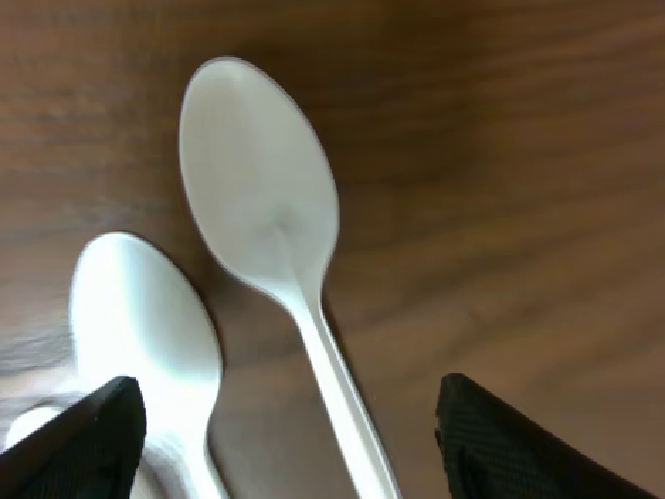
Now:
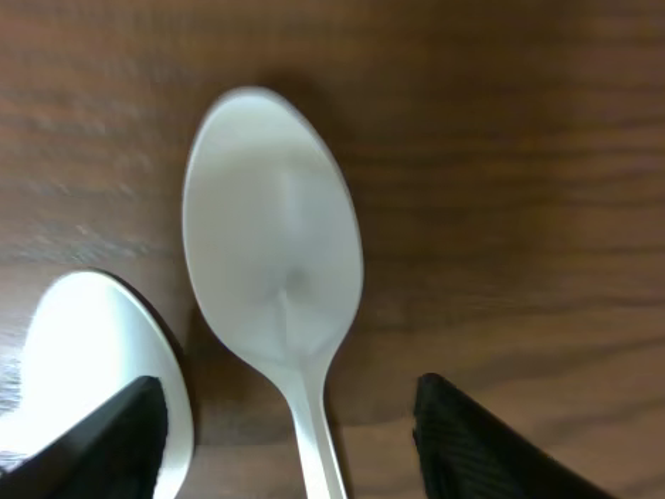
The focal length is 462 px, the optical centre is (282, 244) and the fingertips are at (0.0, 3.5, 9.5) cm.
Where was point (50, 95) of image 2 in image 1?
[56, 91]
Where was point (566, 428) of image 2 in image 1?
[534, 311]
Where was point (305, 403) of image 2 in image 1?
[307, 314]
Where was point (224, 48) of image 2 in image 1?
[194, 29]
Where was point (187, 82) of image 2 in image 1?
[167, 63]
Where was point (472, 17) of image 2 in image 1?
out of view
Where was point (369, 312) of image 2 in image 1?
[349, 233]
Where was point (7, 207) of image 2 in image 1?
[37, 190]
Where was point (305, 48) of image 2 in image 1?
[262, 18]
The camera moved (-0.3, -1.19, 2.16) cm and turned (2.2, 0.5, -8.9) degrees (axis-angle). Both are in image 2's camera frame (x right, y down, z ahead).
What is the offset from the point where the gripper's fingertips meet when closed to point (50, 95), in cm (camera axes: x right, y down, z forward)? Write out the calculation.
Same point in image 1: (56, 91)
Lens distortion: small
Corrected for the turn = (56, 91) rotated by (-2.2, -0.5, 8.9) degrees = (79, 77)
Shift in x = 79 − 50 = 29 px
Pixels from centre = 79 − 282 = -203 px
Depth = (focal length × move right − pixels from centre × move ahead) ÷ shift = (462 × (-0.3) − (-203) × 2.16) ÷ 29 = (-138.6 − (-438.48)) ÷ 29 = 299.88 ÷ 29 = 10.3 cm
Right of the camera = (x − centre x) × depth ÷ focal length = (50 − 282) × 10.3 ÷ 462 = -5.2 cm
Down from the camera = (y − centre y) × depth ÷ focal length = (95 − 244) × 10.3 ÷ 462 = -3.3 cm
From the fingertips = (right, down, depth) − fingertips = (-5.2, -3.3, 10.3) − (0.0, 3.5, 9.5) = (-5.2, -6.8, 0.8) cm
Would the fingertips close on that exact spot? no
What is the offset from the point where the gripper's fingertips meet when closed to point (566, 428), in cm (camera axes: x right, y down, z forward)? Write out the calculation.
Same point in image 1: (534, 311)
Lens distortion: small
Corrected for the turn = (534, 311) rotated by (-2.2, -0.5, 8.9) degrees = (516, 367)
Shift in y = 367 − 428 = -61 px
Pixels from centre = 367 − 244 = 123 px
Depth = (focal length × move down − pixels from centre × move ahead) ÷ shift = (462 × (-1.19) − 123 × 2.16) ÷ (-61) = (-549.78 − 265.68) ÷ (-61) = -815.46 ÷ (-61) = 13.4 cm
Right of the camera ≈ 8.4 cm
Down from the camera ≈ 5.4 cm
From the fingertips = (right, down, depth) − fingertips = (8.4, 5.4, 13.4) − (0.0, 3.5, 9.5) = (8.4, 1.9, 3.9) cm
Would the fingertips close on that exact spot? no
